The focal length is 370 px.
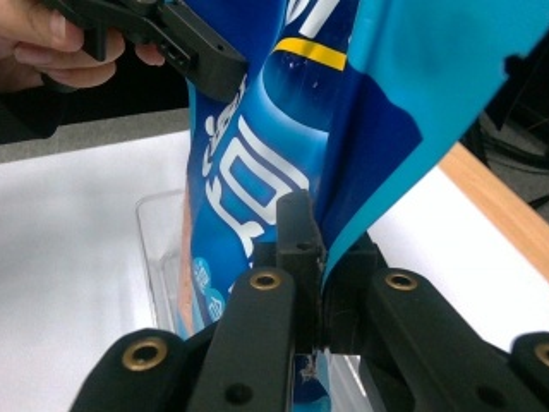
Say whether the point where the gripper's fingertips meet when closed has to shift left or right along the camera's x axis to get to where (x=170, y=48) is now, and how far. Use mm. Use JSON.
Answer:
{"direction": "left", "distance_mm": 50}

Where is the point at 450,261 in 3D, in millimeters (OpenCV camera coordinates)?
(165, 52, 350)

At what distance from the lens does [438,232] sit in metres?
0.373

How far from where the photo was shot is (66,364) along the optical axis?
27.9cm

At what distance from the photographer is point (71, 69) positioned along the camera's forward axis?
0.648ft

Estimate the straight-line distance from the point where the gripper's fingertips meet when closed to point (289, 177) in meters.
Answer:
0.018

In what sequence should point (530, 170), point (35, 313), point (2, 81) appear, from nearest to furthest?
1. point (2, 81)
2. point (35, 313)
3. point (530, 170)

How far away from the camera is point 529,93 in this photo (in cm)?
136.7

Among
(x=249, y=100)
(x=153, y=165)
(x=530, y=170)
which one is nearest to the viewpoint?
(x=249, y=100)

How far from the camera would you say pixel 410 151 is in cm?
6.4

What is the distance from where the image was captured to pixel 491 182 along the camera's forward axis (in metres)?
0.450

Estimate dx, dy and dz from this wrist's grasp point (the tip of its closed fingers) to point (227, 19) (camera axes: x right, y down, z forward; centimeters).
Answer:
(-2.7, -8.0, 3.4)

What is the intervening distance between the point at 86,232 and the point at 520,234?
17.62 inches

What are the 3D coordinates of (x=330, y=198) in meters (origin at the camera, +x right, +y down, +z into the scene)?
(0.013, -0.002, 0.086)

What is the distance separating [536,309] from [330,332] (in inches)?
12.66

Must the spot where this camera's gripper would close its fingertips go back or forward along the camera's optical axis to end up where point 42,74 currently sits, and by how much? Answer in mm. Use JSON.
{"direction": "forward", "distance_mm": 95}

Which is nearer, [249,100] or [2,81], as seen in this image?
[249,100]

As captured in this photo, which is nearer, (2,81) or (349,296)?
(349,296)

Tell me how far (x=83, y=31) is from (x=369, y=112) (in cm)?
14.4

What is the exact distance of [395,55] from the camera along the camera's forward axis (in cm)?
6.2

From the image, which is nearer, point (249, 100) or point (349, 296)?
point (349, 296)

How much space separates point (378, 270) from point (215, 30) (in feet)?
0.399

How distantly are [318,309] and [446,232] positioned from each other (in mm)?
335

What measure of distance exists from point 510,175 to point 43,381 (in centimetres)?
151.8

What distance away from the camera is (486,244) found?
14.30 inches

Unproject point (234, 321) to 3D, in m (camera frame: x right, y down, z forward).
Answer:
(-0.007, 0.019, 0.061)

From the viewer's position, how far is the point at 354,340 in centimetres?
8.4
